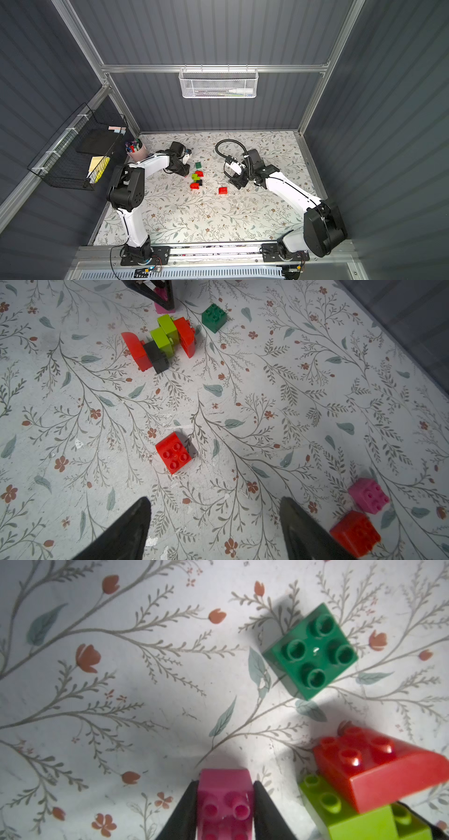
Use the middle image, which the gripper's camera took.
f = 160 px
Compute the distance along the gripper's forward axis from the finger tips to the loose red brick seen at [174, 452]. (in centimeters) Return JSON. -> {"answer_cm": 10.6}
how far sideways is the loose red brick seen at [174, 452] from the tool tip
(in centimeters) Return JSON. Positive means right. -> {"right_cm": -6.0}
